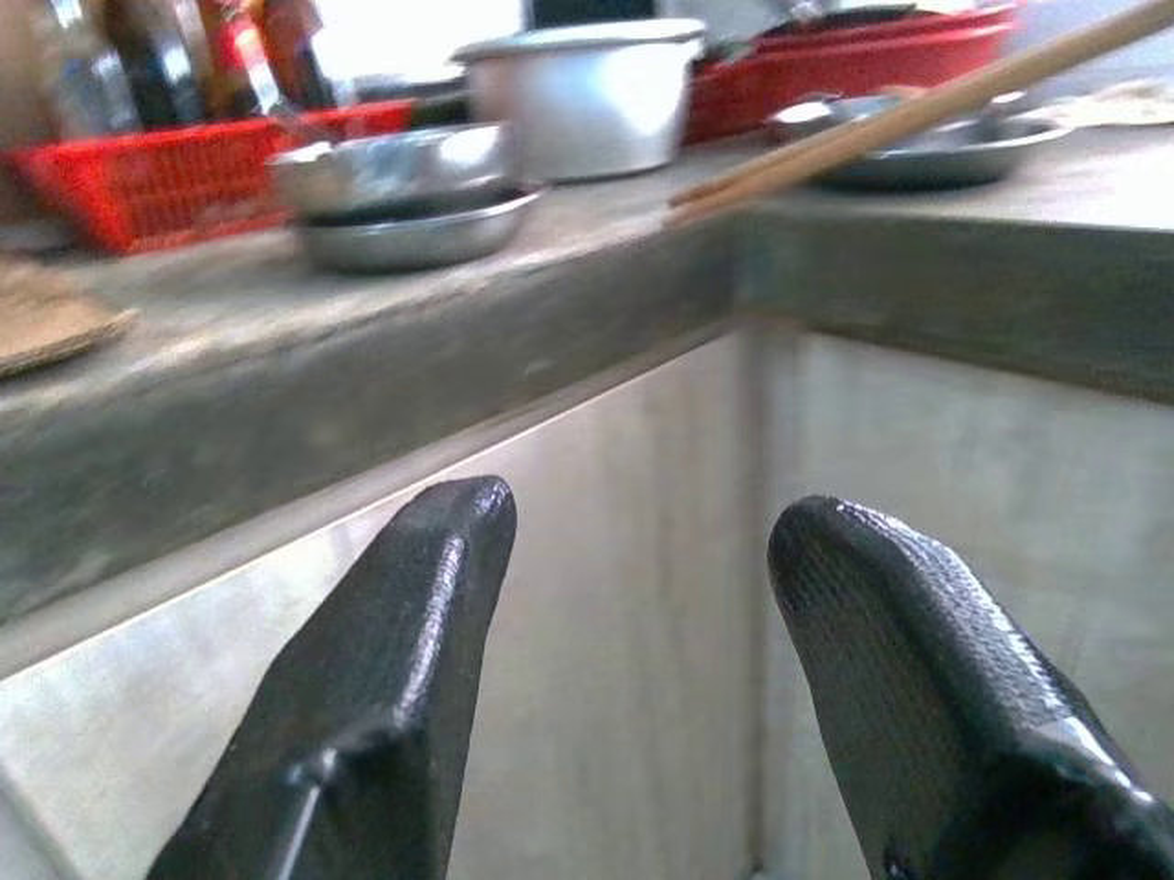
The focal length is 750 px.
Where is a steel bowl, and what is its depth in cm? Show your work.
Location: (356, 182)
Opposite edges: (277, 191), (515, 158)
Size in the image = √((515 - 277)² + (191 - 158)²) = 240 px
Real size ≈ 13.4 cm
Distance from the camera = focal length × real size / size in the image = 750 × 13.4 / 240 = 41.9 cm
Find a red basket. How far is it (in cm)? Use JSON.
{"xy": [153, 191], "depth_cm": 56.1}
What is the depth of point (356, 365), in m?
0.345
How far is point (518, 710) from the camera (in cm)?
49.1
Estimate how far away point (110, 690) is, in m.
0.310
